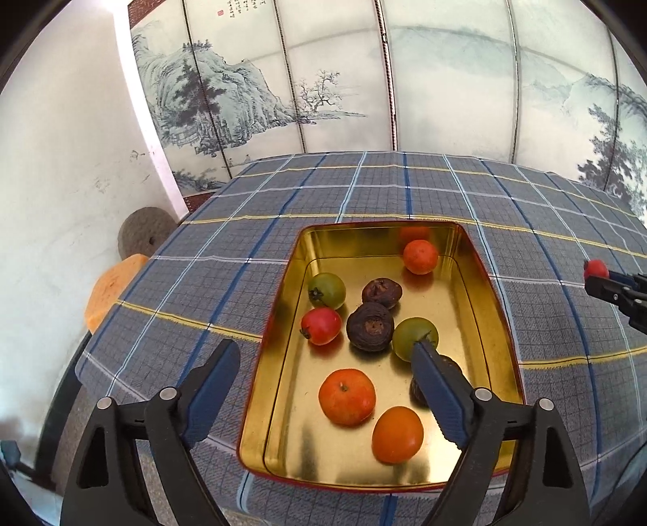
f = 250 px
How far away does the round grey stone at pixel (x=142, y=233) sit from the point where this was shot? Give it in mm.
That's 1239 millimeters.

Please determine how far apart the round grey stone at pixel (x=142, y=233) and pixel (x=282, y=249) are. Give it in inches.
roughly 56.5 inches

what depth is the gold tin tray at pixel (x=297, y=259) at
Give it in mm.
245 millimeters, roughly.

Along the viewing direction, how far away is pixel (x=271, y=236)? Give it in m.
0.358 meters from the camera.

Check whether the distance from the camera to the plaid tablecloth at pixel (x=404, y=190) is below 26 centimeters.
Nope.

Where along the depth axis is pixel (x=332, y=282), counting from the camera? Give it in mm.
Pixel (x=332, y=282) sits about 223 millimeters away.

